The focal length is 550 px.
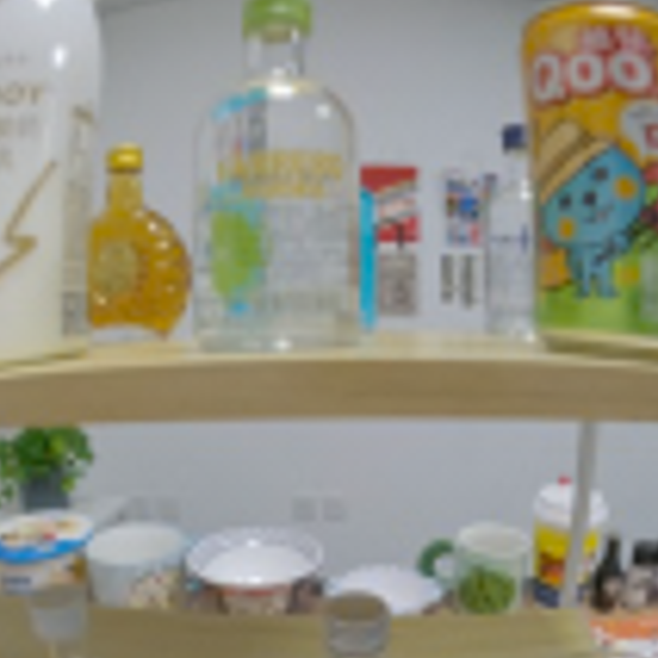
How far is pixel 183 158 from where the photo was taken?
197.8 centimetres

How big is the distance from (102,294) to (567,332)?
0.629 ft

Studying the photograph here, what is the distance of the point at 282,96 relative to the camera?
0.12 metres

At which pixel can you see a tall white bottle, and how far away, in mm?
[15,152], 117 mm

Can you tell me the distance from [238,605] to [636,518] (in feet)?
6.78

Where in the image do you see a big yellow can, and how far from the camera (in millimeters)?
(623, 170), 102 millimeters

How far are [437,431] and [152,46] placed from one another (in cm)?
198.2

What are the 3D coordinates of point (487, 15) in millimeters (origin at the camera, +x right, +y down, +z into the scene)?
(631, -1388, 1938)

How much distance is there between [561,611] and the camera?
0.28 m

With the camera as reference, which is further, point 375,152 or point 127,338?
point 375,152

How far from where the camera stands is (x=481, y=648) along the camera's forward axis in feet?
0.83

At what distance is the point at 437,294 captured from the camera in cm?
194.1

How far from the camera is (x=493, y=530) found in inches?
22.90

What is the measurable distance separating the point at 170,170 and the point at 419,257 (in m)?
0.99

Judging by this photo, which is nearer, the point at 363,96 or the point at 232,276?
the point at 232,276

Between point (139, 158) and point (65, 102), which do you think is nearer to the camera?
point (65, 102)

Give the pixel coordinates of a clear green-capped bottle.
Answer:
(276,183)

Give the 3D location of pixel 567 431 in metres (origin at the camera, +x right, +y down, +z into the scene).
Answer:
(0.922, 0.360, 1.927)

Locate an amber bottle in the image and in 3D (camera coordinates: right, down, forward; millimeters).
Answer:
[133,245], at (-86, -41, 230)

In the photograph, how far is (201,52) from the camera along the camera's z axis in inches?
77.98

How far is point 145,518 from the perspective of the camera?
6.548ft
